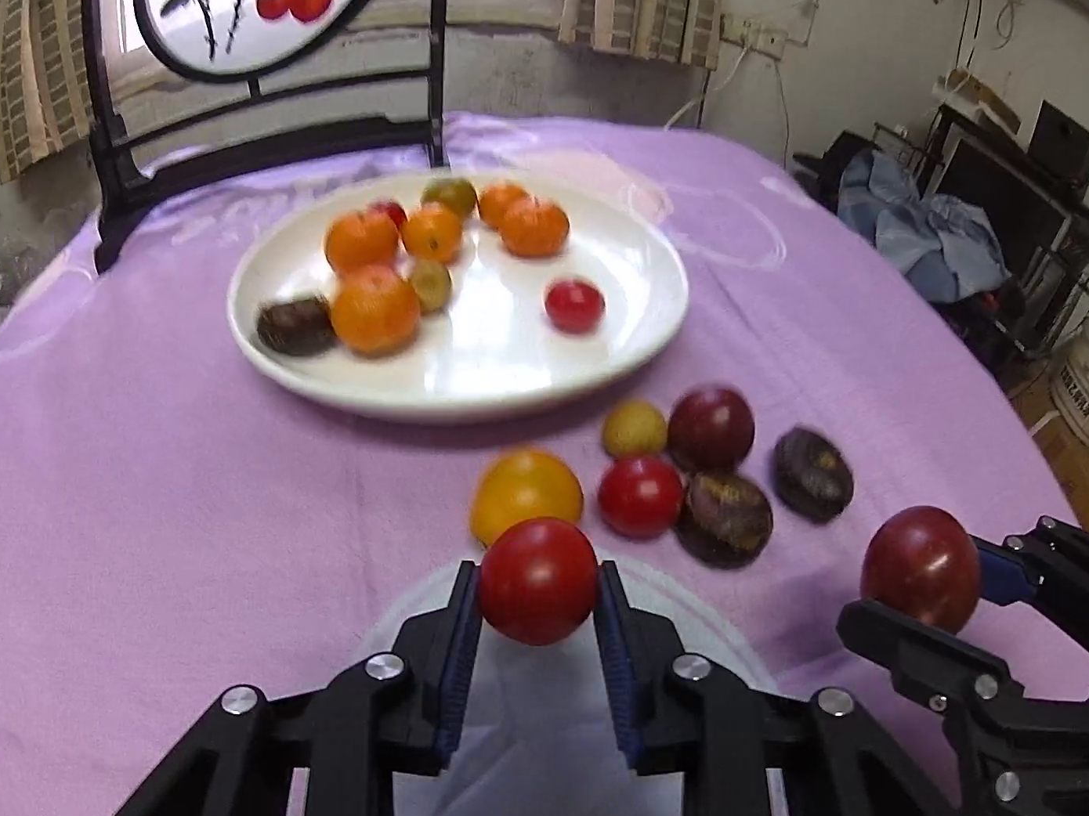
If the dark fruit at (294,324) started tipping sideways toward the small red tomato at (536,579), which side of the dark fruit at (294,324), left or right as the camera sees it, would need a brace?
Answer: Right.
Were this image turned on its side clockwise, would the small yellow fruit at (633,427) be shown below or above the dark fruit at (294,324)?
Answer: Below.
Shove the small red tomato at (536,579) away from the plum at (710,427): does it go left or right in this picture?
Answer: Left.
